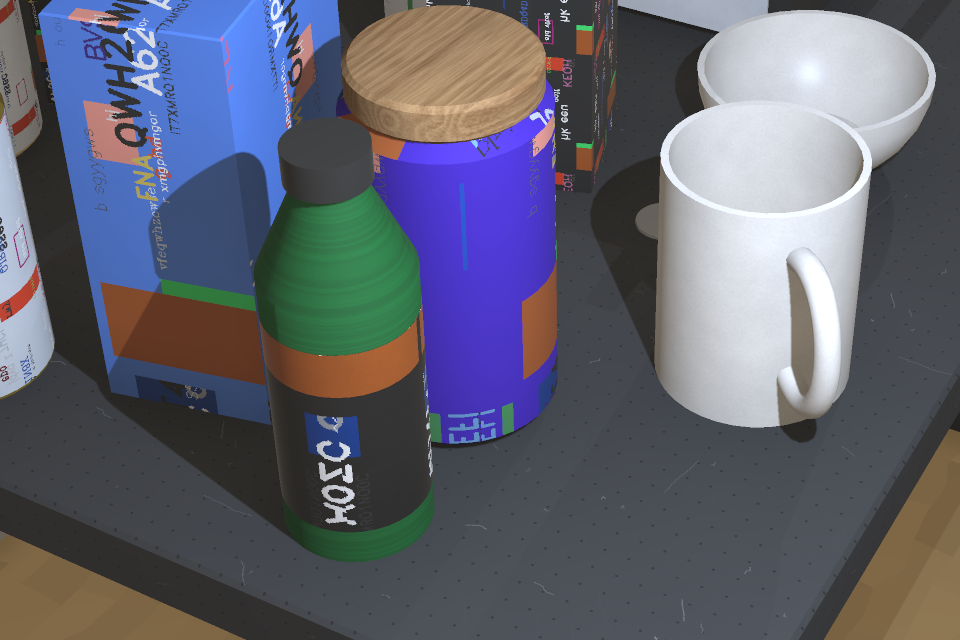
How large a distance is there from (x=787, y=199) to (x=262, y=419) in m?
0.22

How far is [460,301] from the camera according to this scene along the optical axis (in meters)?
0.71

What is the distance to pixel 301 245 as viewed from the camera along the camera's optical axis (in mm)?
640

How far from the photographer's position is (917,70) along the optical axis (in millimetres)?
890

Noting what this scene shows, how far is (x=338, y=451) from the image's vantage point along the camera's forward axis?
68.0 centimetres

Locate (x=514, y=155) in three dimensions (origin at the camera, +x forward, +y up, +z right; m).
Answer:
(0.680, 0.056, 0.012)

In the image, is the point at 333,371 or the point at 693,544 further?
the point at 693,544

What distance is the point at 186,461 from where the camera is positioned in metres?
0.76

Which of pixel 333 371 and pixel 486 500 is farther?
pixel 486 500

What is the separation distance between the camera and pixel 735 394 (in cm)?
75.4

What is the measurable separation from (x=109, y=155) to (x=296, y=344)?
11.4 cm

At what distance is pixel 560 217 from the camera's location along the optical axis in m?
0.87

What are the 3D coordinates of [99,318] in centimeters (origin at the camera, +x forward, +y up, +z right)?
(76.6, 0.1, -14.6)

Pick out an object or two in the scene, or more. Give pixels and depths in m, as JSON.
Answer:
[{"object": "bottle", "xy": [344, 352], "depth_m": 0.653}, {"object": "bowl", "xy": [824, 72], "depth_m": 0.926}]

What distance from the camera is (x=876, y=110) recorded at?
0.91 meters

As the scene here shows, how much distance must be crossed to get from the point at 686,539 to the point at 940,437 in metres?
0.13

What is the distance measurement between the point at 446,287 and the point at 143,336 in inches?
5.19

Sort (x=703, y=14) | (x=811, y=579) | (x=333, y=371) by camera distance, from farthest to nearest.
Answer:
(x=703, y=14)
(x=811, y=579)
(x=333, y=371)
